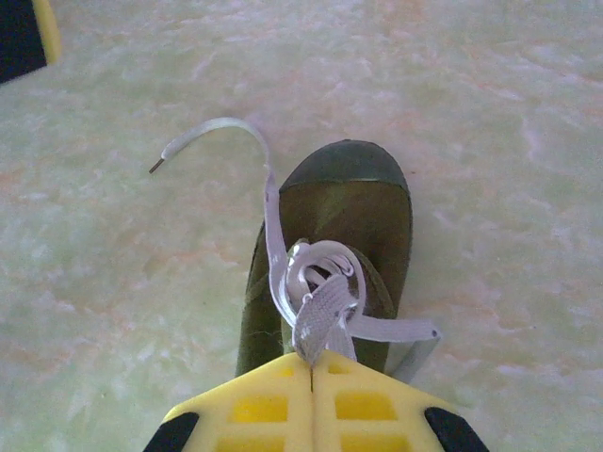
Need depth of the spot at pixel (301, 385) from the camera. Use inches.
It's roughly 2.9 in from the lens.
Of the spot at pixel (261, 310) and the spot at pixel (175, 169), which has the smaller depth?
Closer: the spot at pixel (261, 310)
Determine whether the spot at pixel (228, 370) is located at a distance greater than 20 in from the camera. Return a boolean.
False
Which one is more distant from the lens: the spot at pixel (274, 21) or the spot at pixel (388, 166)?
The spot at pixel (274, 21), I'd say.
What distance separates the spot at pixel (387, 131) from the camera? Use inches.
12.1 in or so.
